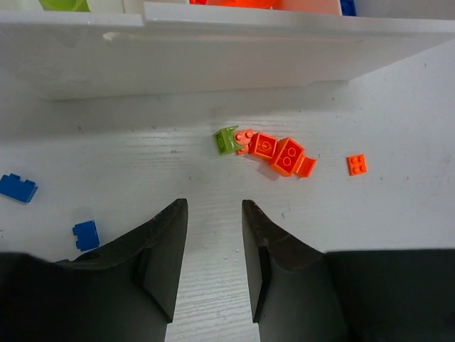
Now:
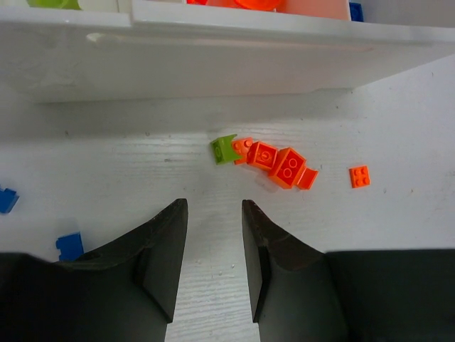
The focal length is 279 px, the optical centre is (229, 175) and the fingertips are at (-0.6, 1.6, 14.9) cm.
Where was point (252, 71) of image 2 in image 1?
[251, 65]
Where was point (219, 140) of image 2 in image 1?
[222, 131]
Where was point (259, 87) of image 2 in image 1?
[258, 80]
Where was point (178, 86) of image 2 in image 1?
[182, 81]
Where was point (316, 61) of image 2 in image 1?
[310, 54]
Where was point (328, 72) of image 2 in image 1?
[322, 64]
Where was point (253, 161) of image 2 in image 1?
[254, 151]
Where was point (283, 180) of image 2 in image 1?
[283, 168]
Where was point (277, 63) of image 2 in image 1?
[274, 57]
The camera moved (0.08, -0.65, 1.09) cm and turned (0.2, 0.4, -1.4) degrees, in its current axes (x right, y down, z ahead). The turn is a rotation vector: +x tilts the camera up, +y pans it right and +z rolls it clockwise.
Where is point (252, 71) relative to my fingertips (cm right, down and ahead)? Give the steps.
In image 1: (251, 65)
Lens distortion: small
With the camera's turn undone = (251, 65) rotated by (-0.2, -0.4, 1.4) degrees = (252, 67)
Parallax in y = 67 - 71 = -4 px, too small to triangulate
Depth ~ 14.1 cm
Right of the camera = (x - centre x) * depth / focal length = (252 - 229) * 14.1 / 279 = 1.2 cm
Down from the camera = (y - centre y) * depth / focal length = (71 - 175) * 14.1 / 279 = -5.3 cm
Offset = (right, down, depth) - fingertips = (1.2, -5.3, 14.1) - (-0.6, 1.6, 14.9) = (1.8, -6.9, -0.8) cm
Between the fingers? no
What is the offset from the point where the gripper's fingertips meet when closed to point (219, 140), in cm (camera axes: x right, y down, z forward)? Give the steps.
In image 1: (222, 131)
Lens distortion: small
With the camera's turn undone = (222, 131) rotated by (-0.2, -0.4, 1.4) degrees = (221, 132)
Parallax in y = 132 - 140 = -8 px, too small to triangulate
Depth ~ 17.6 cm
Right of the camera = (x - centre x) * depth / focal length = (219 - 229) * 17.6 / 279 = -0.6 cm
Down from the camera = (y - centre y) * depth / focal length = (140 - 175) * 17.6 / 279 = -2.2 cm
Offset = (right, down, depth) - fingertips = (-0.6, -2.2, 17.6) - (-0.6, 1.6, 14.9) = (0.0, -3.8, 2.7) cm
Between the fingers? no
